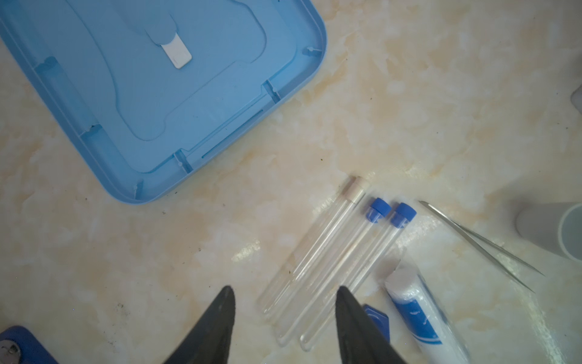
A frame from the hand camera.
what is distance of point [507, 224] to the camera
[1] 20 cm
[2] 5 cm
[3] 3 cm
[4] 10 cm
1

Could you estimate how far point [122, 153] is from the camera?
[1] 10 cm
[2] 20 cm
2

So is point [224, 156] further from the camera than 34 cm, would you say?
[1] Yes
[2] No
2

Along the viewing direction, how far away is point [354, 120]?
[1] 20 cm
[2] 13 cm
1

What distance separates point [298, 255] from the camera?
[1] 40 cm
[2] 20 cm
[3] 28 cm
2

distance from camera to point [231, 163]?
[1] 53 cm
[2] 12 cm
[3] 20 cm
[4] 33 cm
3

Work out how far point [322, 303] is from the camera's viewpoint.
[1] 44 cm
[2] 20 cm
2

